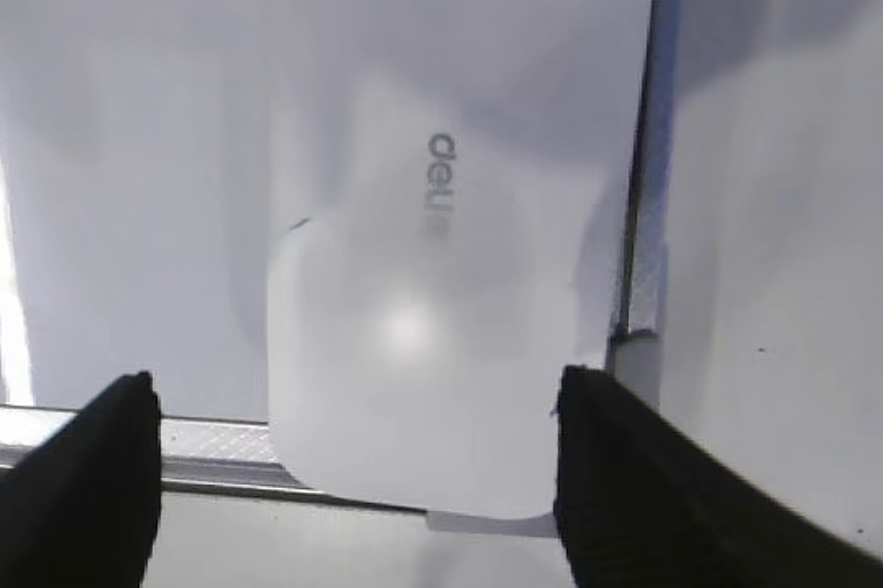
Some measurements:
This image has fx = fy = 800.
Q1. sideways offset the eraser near <430, 314> vs gripper
A1. right by 15 mm

Q2. How far away along the pointing direction is the eraser near <430, 314> from the gripper fingertips?
A2. 28 mm

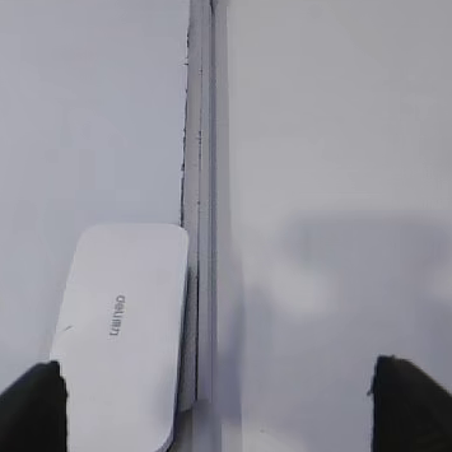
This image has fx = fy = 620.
Q3. sideways offset the white eraser near <124, 344> vs gripper
A3. left by 42 mm

Q4. How far away along the pointing direction is the white eraser near <124, 344> from the gripper fingertips?
A4. 161 mm

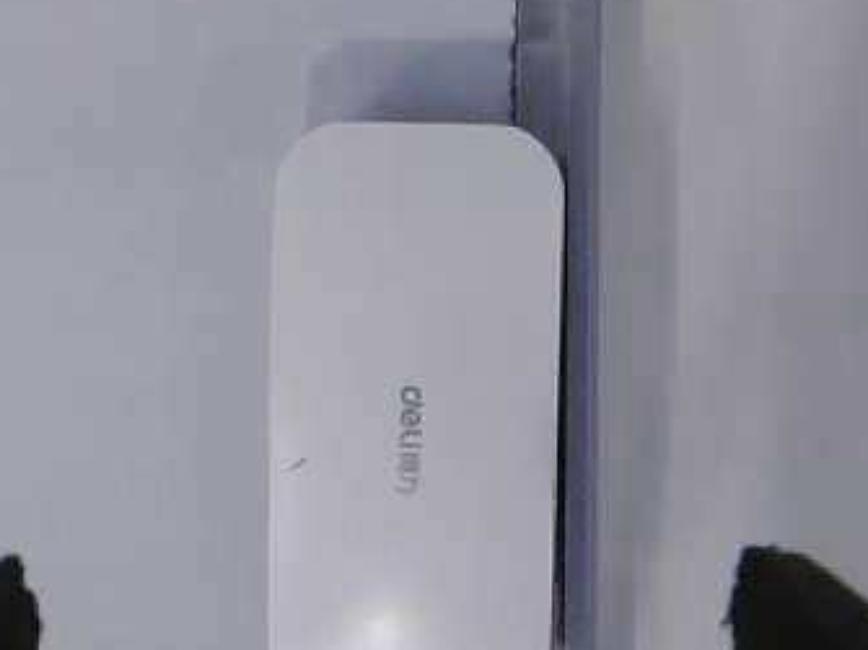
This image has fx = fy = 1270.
Q5. sideways offset the eraser near <415, 431> vs gripper
A5. right by 10 mm

Q6. How far away along the pointing direction is the eraser near <415, 431> from the gripper fingertips?
A6. 136 mm

